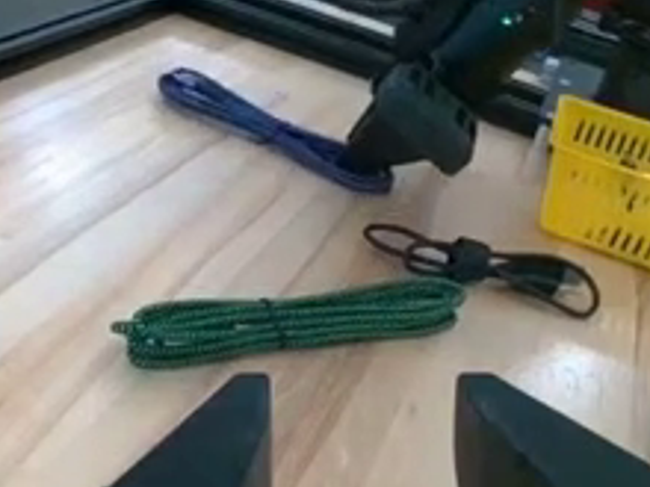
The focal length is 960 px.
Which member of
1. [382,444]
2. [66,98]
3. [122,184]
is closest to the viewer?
[382,444]

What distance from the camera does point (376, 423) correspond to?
1.216 ft

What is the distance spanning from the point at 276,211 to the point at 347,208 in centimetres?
4.6

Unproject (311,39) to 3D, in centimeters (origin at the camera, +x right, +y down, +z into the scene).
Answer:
(-1.2, -16.2, 76.3)

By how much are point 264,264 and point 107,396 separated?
132mm

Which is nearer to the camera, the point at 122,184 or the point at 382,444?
the point at 382,444

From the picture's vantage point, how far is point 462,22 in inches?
19.29

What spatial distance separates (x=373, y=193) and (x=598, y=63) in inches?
10.96

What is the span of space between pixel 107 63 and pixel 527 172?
29.4 cm

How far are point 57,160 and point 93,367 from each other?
17.4cm

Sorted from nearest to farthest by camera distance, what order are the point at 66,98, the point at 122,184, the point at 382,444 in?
the point at 382,444
the point at 122,184
the point at 66,98

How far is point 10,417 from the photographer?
318mm

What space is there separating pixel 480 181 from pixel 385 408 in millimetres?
274

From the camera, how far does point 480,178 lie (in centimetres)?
62.7

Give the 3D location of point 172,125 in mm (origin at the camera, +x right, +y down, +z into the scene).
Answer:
(-93, -71, 576)

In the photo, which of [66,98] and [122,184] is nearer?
[122,184]

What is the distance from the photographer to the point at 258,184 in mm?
530

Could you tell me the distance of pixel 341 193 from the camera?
55.0cm

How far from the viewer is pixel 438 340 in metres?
0.437

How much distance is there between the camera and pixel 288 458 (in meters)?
0.339

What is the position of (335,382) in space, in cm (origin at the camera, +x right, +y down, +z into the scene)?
(0.3, 5.6, 38.7)

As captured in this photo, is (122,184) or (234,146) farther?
(234,146)

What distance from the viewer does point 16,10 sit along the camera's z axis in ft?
10.657
